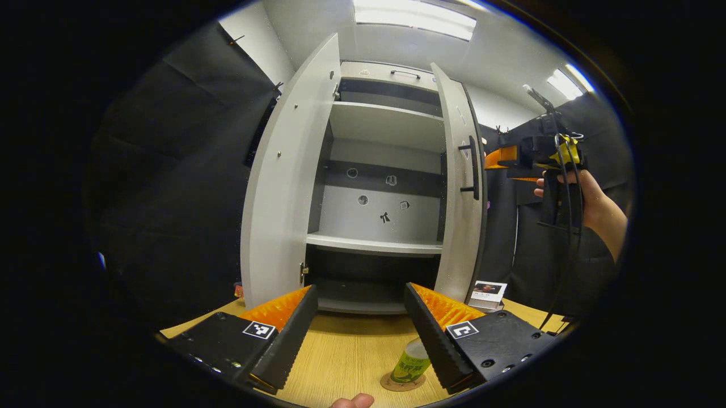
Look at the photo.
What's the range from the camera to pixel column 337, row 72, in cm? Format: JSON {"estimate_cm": 42.0}
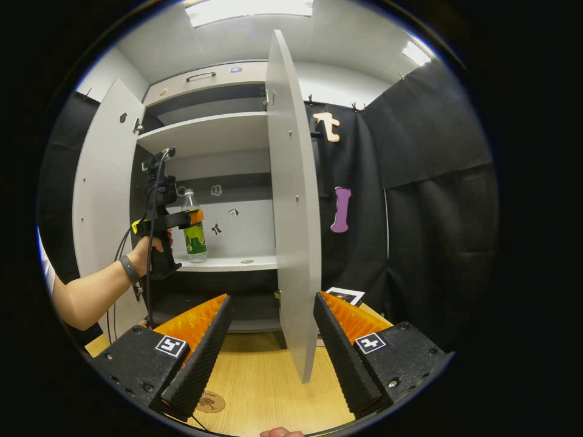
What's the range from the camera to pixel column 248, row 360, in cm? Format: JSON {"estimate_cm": 42.7}
